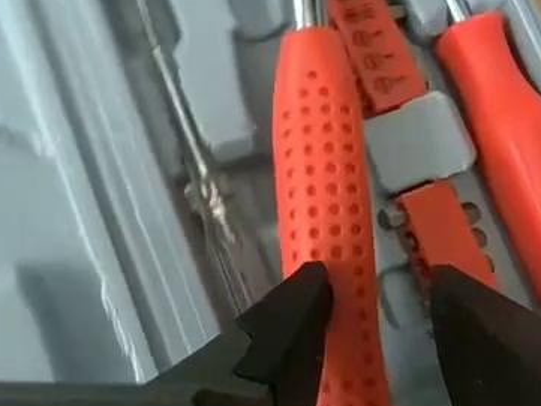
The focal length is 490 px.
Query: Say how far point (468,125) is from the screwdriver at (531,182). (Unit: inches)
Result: 1.0
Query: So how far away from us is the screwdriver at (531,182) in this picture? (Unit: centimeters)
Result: 12.2
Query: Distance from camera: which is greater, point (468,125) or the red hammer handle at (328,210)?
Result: point (468,125)
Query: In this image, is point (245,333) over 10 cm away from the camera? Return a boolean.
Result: false
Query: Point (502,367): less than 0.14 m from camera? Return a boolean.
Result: true
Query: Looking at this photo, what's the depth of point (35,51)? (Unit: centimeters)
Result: 13.1
